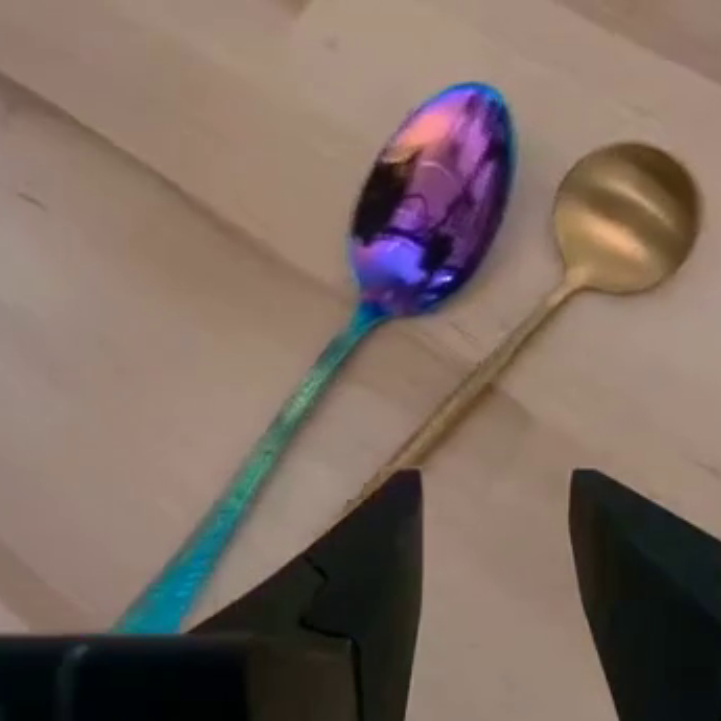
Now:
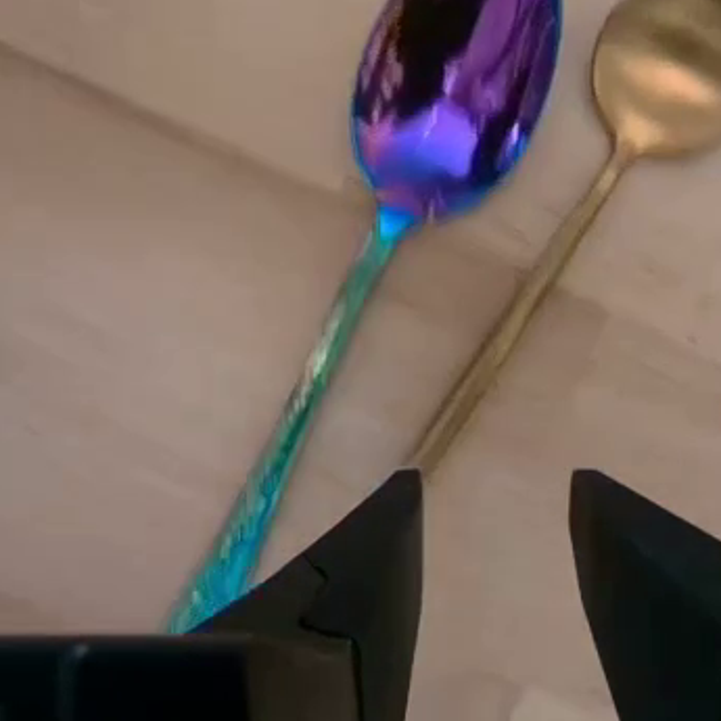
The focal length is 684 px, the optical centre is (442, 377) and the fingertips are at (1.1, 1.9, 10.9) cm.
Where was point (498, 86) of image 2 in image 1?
[457, 219]
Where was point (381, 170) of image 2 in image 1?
[364, 273]
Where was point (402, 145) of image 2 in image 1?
[378, 255]
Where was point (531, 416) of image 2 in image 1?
[455, 495]
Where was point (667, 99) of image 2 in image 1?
[609, 248]
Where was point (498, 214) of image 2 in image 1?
[458, 320]
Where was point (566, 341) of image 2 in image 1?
[495, 435]
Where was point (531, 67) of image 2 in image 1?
[486, 207]
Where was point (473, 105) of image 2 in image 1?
[437, 231]
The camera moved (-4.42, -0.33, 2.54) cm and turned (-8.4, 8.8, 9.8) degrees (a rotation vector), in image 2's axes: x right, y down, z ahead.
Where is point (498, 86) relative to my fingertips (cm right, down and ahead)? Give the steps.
Same point in image 1: (457, 219)
Lens distortion: small
With the camera's turn undone = (457, 219) rotated by (8.4, -8.8, -9.8) degrees = (312, 116)
Parallax in x = 312 - 498 = -186 px
Pixels from centre = 312 - 442 = -130 px
Depth = (focal length · move right - pixels from centre · move ahead) / parallax = (684 · (-4.42) - (-130) · 2.54) / (-186) = (-3023.28 - (-330.2)) / (-186) = -2693.08 / (-186) = 14.5 cm
Right of the camera = (x - centre x) · depth / focal length = (498 - 442) · 14.5 / 684 = 1.2 cm
Down from the camera = (y - centre y) · depth / focal length = (86 - 377) · 14.5 / 684 = -6.2 cm
Offset = (right, down, depth) - fingertips = (1.2, -6.2, 14.5) - (1.1, 1.9, 10.9) = (0.1, -8.1, 3.6) cm
Would closing now pinch that exact spot? no
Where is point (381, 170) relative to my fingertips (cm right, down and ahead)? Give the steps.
Same point in image 1: (364, 273)
Lens distortion: small
With the camera's turn undone = (364, 273) rotated by (8.4, -8.8, -9.8) degrees = (224, 188)
Parallax in x = 224 - 381 = -157 px
Pixels from centre = 224 - 442 = -218 px
Depth = (focal length · move right - pixels from centre · move ahead) / parallax = (684 · (-4.42) - (-218) · 2.54) / (-157) = (-3023.28 - (-553.72)) / (-157) = -2469.56 / (-157) = 15.7 cm
Right of the camera = (x - centre x) · depth / focal length = (381 - 442) · 15.7 / 684 = -1.4 cm
Down from the camera = (y - centre y) · depth / focal length = (170 - 377) · 15.7 / 684 = -4.8 cm
Offset = (right, down, depth) - fingertips = (-1.4, -4.8, 15.7) - (1.1, 1.9, 10.9) = (-2.5, -6.7, 4.8) cm
Would closing now pinch that exact spot? no
